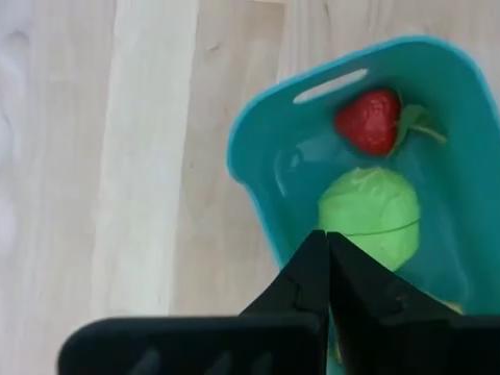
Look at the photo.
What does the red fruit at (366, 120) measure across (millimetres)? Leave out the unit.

29

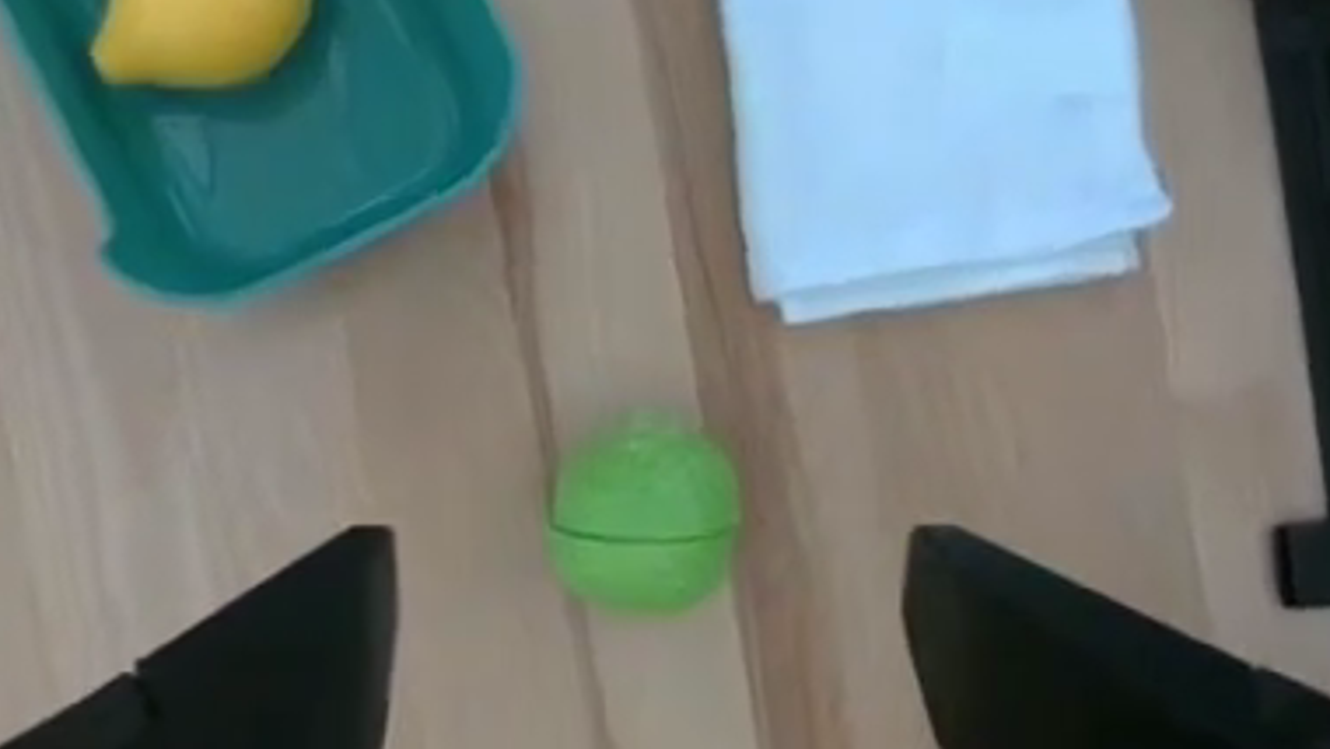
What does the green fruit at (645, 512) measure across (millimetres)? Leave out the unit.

45

